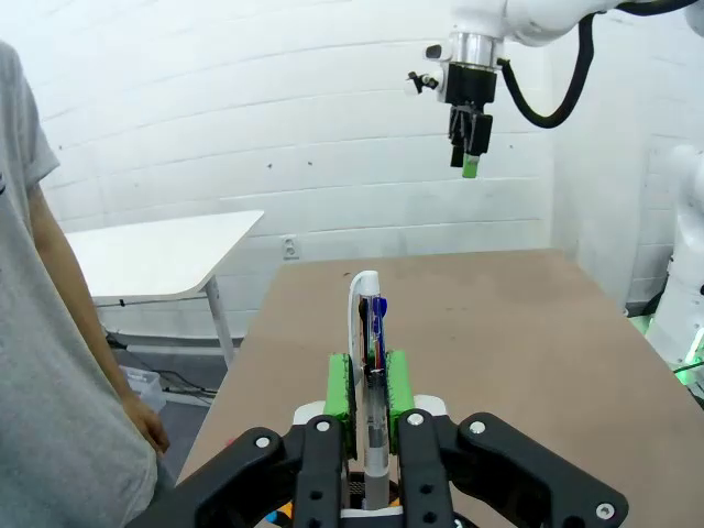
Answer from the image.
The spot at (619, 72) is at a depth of 1.34 m.
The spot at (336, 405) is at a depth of 0.12 m.
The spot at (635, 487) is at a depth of 0.26 m.
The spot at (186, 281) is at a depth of 0.79 m.
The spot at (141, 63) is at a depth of 1.47 m.
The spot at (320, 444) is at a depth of 0.10 m.
